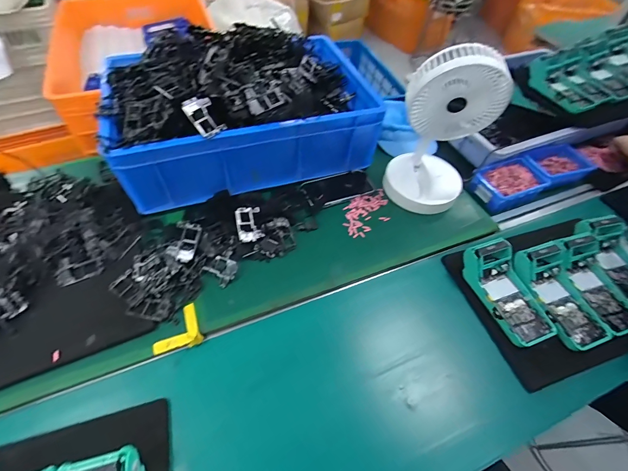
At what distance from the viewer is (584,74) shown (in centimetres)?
81.7

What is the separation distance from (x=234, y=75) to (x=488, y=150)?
539 millimetres

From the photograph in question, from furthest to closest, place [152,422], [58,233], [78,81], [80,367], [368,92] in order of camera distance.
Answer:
[78,81] > [368,92] > [58,233] > [80,367] > [152,422]

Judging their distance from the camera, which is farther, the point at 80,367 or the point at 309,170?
the point at 309,170

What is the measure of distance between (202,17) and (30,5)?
564 millimetres

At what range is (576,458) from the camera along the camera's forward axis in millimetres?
1241

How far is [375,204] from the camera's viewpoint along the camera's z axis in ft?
2.191

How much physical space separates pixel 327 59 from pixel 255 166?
1.131 ft

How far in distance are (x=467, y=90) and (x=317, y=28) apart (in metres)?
2.121

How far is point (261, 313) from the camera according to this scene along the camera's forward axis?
0.529 metres

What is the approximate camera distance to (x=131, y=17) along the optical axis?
1188mm

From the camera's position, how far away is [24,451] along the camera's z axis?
0.390m

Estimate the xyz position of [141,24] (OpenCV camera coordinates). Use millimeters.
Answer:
(-654, -801, 1207)

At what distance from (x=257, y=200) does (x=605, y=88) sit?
0.838 meters

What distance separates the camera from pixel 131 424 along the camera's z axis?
413 mm

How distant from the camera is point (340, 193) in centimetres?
68.8

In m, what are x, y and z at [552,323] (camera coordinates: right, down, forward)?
(0.393, 0.145, 0.524)

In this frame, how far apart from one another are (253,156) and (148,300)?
1.039ft

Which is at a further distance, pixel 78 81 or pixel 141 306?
pixel 78 81

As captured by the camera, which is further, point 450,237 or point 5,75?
point 5,75

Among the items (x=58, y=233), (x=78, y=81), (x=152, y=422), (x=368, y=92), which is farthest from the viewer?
(x=78, y=81)

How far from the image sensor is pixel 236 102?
546 mm

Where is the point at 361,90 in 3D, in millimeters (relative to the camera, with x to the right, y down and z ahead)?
(100, -304, 667)
